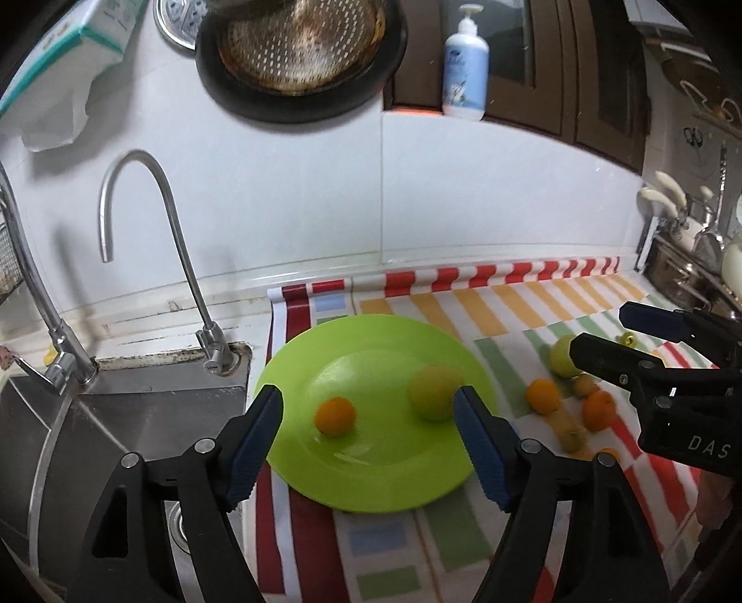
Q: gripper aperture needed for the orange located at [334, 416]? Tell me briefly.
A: 0.035 m
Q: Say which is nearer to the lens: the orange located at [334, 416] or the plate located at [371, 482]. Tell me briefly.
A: The plate is in front.
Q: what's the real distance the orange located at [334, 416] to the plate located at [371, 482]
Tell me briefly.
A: Roughly 0.061 m in a straight line.
